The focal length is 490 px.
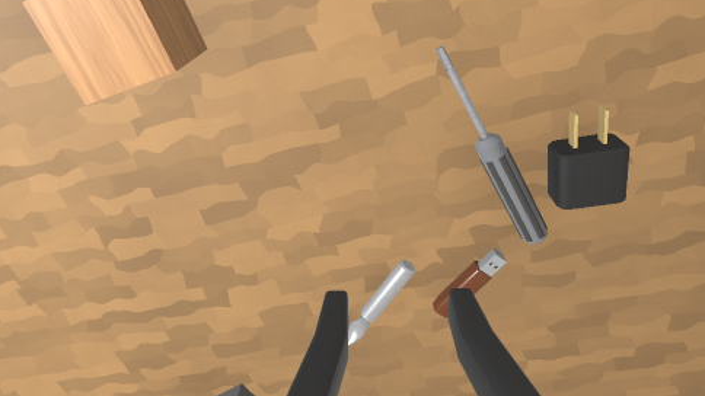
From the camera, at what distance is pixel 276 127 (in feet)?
0.766

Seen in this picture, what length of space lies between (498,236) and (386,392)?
13.1cm

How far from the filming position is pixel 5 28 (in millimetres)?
215

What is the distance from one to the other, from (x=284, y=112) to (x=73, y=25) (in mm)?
91

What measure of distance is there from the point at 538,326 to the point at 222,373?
19.5 cm

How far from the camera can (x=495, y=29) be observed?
20.9cm

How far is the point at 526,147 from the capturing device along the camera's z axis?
0.235 metres

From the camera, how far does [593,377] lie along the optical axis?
12.01 inches

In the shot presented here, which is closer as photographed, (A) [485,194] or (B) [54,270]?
(A) [485,194]

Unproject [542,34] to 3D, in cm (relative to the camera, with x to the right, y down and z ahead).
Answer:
(8.2, -7.0, 21.0)

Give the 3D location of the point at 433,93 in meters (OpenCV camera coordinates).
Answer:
(0.037, -0.048, 0.223)

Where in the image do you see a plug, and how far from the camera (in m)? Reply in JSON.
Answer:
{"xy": [471, 278], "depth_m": 0.260}

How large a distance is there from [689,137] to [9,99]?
0.321 metres

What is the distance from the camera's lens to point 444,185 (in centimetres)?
24.6

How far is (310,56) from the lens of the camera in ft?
0.712

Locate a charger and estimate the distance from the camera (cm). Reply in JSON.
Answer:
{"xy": [587, 166], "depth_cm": 21.6}

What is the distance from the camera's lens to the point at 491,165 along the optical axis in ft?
0.741

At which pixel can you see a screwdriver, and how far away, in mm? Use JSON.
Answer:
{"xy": [501, 169], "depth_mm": 226}

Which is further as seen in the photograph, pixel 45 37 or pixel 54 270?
pixel 54 270

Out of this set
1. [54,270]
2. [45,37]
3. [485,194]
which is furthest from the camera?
[54,270]

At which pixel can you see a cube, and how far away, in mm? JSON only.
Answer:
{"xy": [118, 26], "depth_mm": 174}
